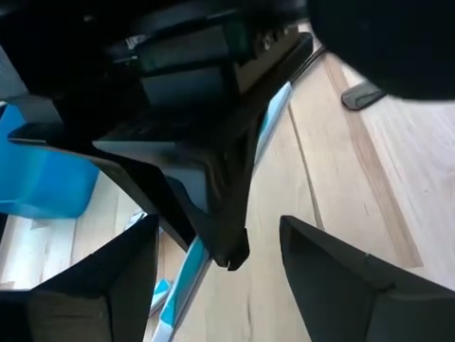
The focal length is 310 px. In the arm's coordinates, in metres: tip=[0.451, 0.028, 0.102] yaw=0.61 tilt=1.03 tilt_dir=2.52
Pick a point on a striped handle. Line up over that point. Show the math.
Striped handle: pixel (191, 271)
Where the gripper would land: (220, 227)
Error right in the picture ≈ -0.012 m
Error up in the picture ≈ -0.014 m
Picture right, in the arm's axes = (cos(yaw), sin(yaw)) = (cos(0.61), sin(0.61)) = (0.820, 0.573)
Picture up, in the arm's axes = (-sin(yaw), cos(yaw)) = (-0.573, 0.820)
Move = error right × picture right + error up × picture up = -0.012 × (0.820, 0.573) + (-0.014) × (-0.573, 0.820) = (-0.002, -0.018) m
Target = tip + move = (0.451, 0.028) + (-0.002, -0.018) = (0.449, 0.010) m
Distance to move = √((-0.002)² + (-0.018)²) = 0.018 m
Lined up before moving (within 0.02 m)? 0.018 < 0.02, so yes
